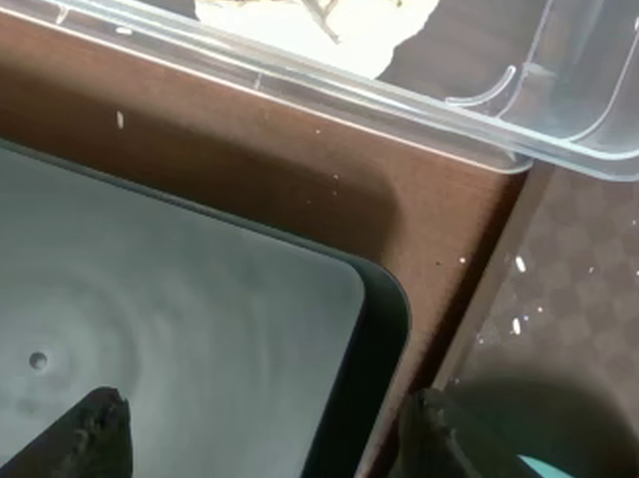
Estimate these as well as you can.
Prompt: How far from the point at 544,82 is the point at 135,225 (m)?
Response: About 0.180 m.

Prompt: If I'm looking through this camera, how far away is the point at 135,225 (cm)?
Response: Looks like 26.2 cm.

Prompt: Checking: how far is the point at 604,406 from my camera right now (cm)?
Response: 29.4 cm from the camera.

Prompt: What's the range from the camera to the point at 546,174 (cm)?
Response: 27.4 cm from the camera.

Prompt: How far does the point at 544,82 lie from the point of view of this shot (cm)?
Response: 26.7 cm from the camera.

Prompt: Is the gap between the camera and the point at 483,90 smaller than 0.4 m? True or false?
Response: true

